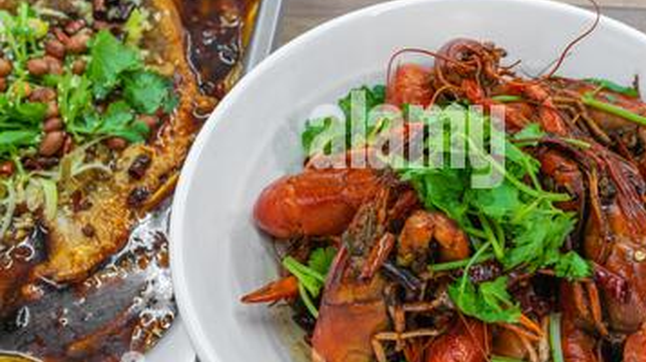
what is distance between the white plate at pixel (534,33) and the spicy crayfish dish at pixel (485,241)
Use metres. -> 0.13 meters
